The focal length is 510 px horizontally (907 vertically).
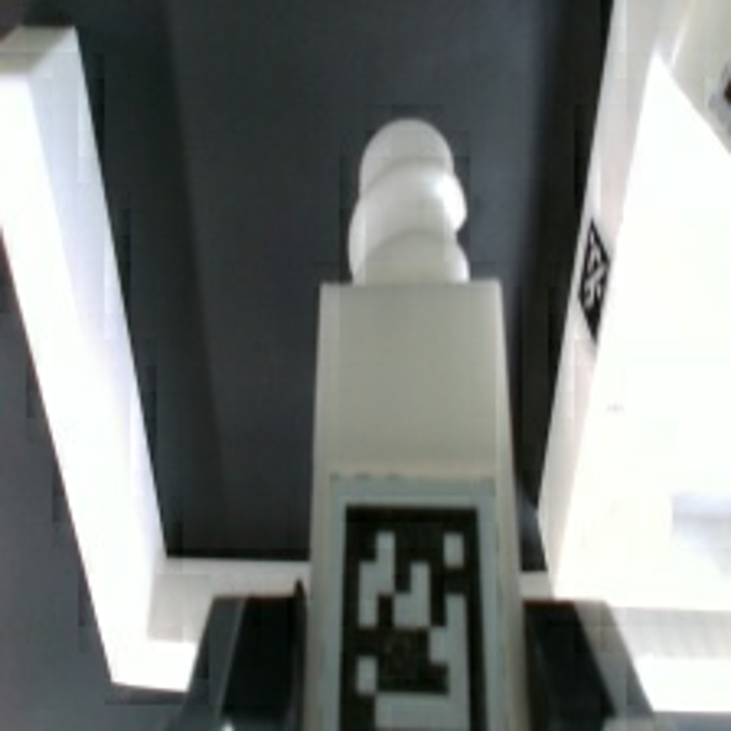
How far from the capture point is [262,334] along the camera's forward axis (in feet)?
0.72

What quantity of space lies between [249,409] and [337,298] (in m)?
0.16

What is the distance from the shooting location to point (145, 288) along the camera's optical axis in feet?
0.70

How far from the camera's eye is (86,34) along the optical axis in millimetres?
181

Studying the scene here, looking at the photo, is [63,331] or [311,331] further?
[311,331]

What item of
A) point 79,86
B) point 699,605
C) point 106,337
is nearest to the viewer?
point 79,86

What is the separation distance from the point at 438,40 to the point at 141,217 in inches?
4.74

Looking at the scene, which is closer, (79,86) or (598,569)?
(79,86)

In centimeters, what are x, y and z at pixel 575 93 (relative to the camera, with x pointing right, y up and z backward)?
(7.2, 5.3, -18.3)

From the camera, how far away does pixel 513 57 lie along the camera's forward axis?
0.18 metres

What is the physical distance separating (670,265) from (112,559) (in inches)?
9.45

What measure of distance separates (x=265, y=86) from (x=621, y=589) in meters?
0.19

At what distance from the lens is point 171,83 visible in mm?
186

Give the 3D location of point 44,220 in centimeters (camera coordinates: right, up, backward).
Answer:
(-10.8, 2.6, -17.1)

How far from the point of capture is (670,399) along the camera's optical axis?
0.22m

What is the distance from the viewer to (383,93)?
0.18 meters

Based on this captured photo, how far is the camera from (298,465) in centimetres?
24.2

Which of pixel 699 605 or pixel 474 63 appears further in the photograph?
pixel 699 605

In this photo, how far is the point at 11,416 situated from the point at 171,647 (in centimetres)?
9.3

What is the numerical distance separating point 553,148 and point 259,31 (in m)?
0.11

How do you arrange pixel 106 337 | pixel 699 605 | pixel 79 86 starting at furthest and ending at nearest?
pixel 699 605 > pixel 106 337 > pixel 79 86

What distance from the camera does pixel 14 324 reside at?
0.22m

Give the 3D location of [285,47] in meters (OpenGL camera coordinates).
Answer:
(-0.030, 0.062, -0.181)
